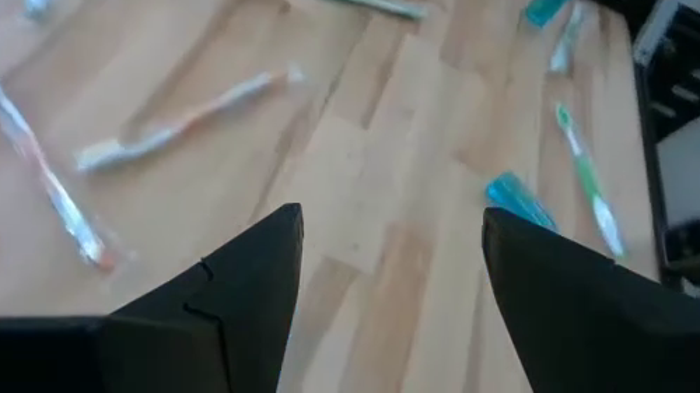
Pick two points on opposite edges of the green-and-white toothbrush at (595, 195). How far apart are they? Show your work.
True span ≈ 15.7 cm
Endpoints: (558, 103), (620, 257)
Apparent span = √((620 - 558)² + (257 - 103)²) = 166 px
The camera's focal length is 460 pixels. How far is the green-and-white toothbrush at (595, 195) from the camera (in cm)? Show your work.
Depth = focal length × true span / apparent span = 460 × 15.7 / 166 = 43.5 cm
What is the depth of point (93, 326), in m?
0.036
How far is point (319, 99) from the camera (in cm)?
38.4
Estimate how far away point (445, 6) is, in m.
0.489
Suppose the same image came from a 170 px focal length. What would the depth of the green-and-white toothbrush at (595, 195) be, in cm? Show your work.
Depth = focal length × true span / apparent span = 170 × 15.7 / 166 = 16.1 cm
